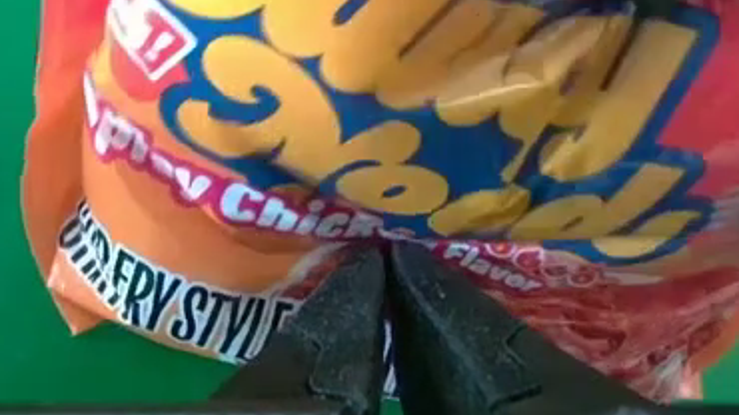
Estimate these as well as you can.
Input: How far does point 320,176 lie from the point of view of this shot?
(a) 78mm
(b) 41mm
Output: a
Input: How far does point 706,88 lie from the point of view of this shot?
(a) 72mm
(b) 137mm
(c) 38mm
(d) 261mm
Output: a
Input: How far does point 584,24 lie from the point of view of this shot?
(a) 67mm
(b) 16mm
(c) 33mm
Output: a
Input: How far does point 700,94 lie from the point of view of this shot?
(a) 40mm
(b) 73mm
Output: b
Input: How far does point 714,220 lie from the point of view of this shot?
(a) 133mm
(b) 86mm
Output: b
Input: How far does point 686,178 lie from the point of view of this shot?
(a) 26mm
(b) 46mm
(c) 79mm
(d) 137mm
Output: c
